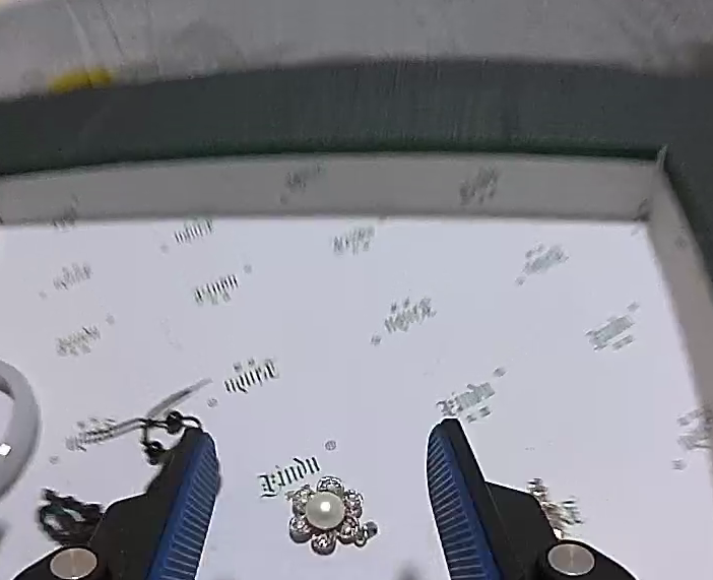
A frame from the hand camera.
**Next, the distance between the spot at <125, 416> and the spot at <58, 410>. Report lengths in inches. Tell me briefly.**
approx 1.1 inches

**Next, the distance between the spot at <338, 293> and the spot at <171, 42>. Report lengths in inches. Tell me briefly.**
approx 13.5 inches

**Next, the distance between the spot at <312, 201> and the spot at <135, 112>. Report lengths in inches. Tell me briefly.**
approx 9.0 inches

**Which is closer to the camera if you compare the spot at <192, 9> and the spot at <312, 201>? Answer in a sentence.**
The spot at <312, 201> sits closer.

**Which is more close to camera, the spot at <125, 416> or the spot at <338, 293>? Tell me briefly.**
Looks like the spot at <125, 416>.

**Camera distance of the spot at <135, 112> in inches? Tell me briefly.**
Maybe 16.4 inches.

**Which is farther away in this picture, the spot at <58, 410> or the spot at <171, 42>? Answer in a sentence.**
The spot at <171, 42> is more distant.

